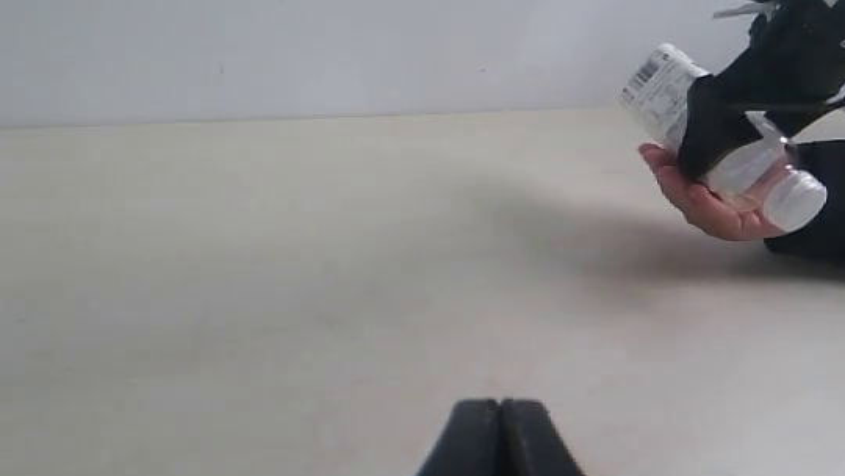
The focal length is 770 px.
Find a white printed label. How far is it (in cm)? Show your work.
Position in the image: (654, 94)
Edge pixels: (643, 126), (694, 63)
Span in pixels = √((694 - 643)² + (126 - 63)²) = 81 px
True span ≈ 5.5 cm
Depth = focal length × true span / span in pixels = 770 × 5.5 / 81 = 52.3 cm
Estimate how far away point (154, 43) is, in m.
0.587
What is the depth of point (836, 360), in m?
0.527
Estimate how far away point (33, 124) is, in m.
0.577
